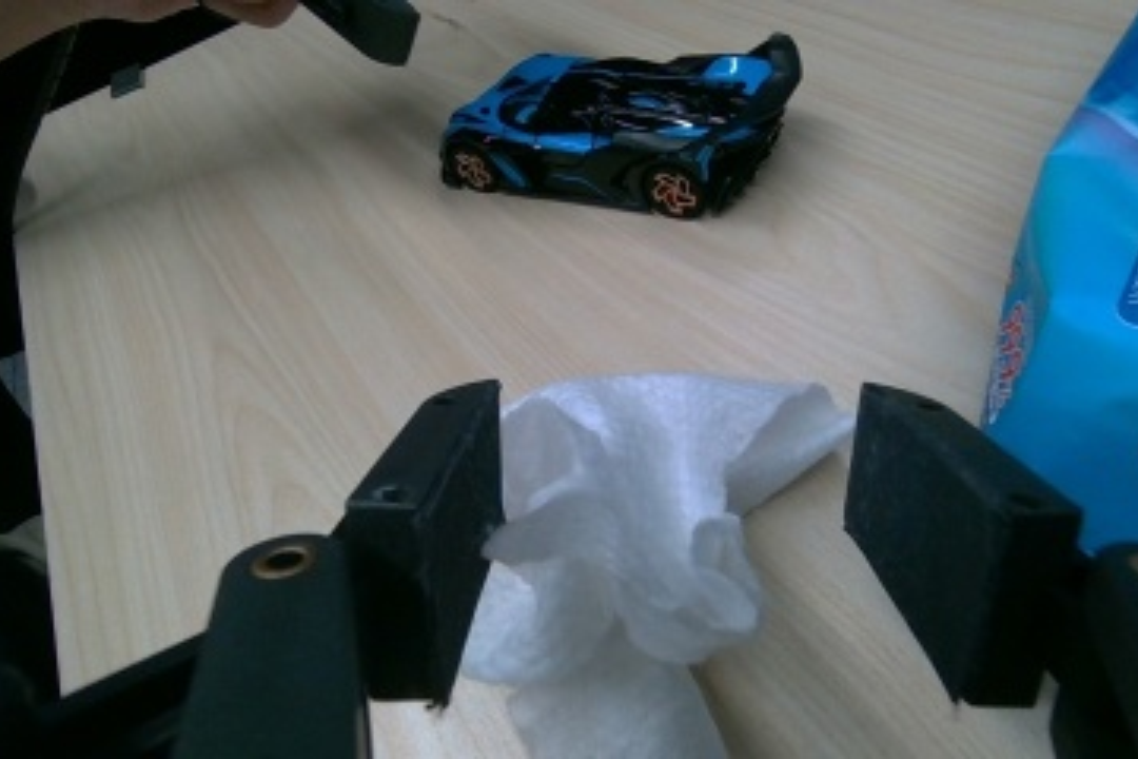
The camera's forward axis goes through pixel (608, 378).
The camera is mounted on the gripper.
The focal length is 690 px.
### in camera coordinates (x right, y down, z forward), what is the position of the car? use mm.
(6, -84, 236)

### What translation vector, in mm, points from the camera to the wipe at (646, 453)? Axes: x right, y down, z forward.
(7, 15, 136)

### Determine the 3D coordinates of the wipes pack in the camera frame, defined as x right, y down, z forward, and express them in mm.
(78, 1, 101)

